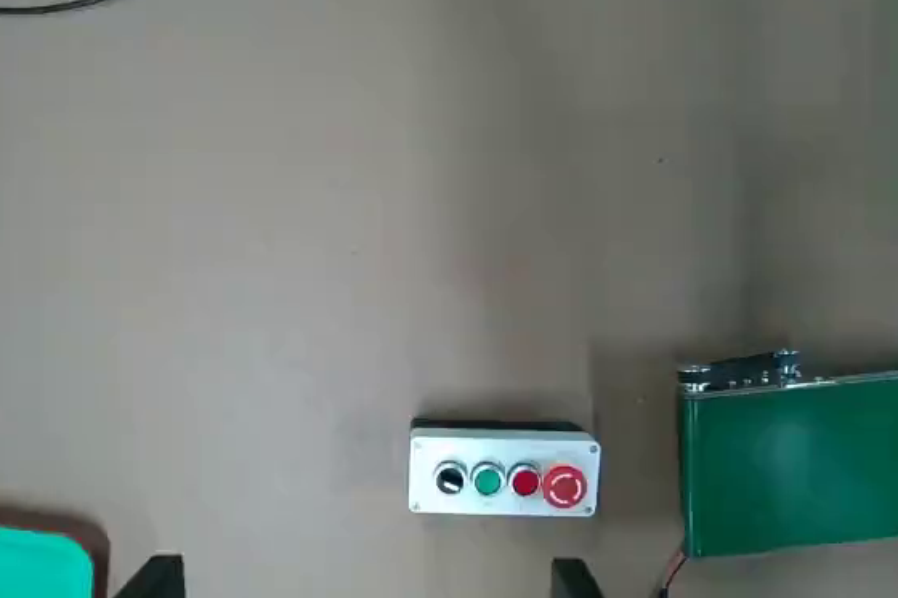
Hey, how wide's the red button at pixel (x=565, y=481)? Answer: I'd say 3.6 centimeters.
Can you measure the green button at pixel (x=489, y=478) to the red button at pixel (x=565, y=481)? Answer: ~6.5 centimeters
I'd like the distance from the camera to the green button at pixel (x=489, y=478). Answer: 54.9 centimeters or so.
